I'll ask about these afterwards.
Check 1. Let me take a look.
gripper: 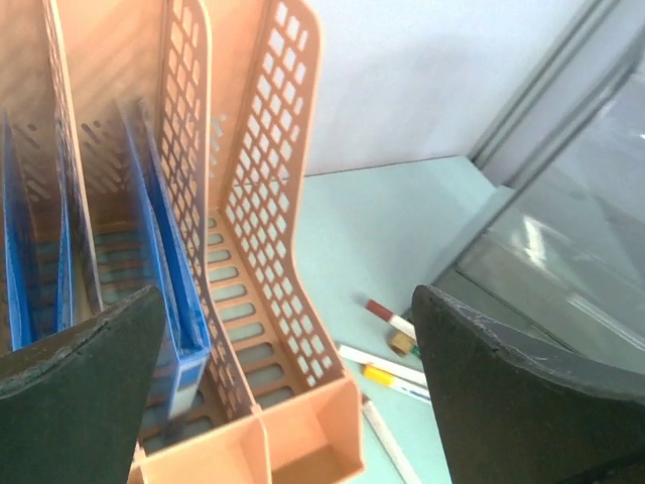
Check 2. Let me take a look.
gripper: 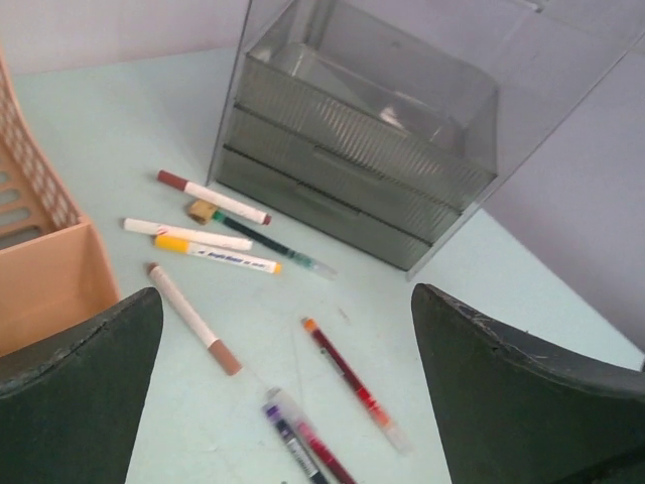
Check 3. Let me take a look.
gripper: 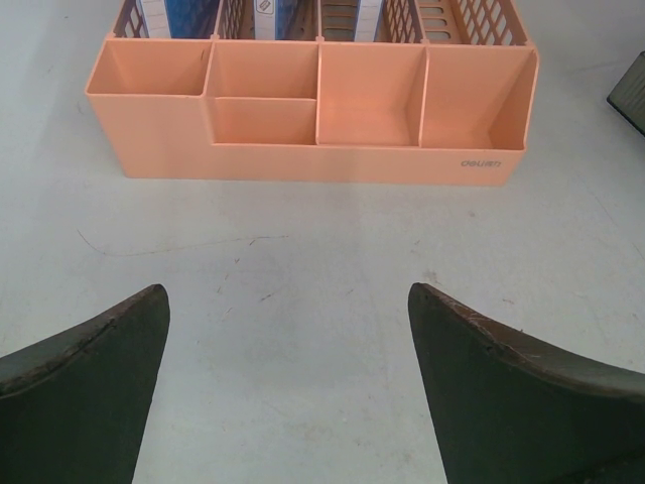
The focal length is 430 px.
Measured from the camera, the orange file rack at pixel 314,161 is 34.7 centimetres away.
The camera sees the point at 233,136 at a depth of 33.9 centimetres.
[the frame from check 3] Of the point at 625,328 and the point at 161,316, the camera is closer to the point at 161,316.
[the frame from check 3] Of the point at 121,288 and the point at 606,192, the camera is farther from the point at 606,192.
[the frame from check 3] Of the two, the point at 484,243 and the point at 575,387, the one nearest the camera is the point at 575,387.
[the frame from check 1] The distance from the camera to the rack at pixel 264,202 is 40.6 centimetres.
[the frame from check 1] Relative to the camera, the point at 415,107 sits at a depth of 63.6 centimetres.
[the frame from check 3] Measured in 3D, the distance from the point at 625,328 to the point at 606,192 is 12.5 centimetres.
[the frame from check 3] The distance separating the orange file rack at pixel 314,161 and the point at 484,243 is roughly 14.7 centimetres.
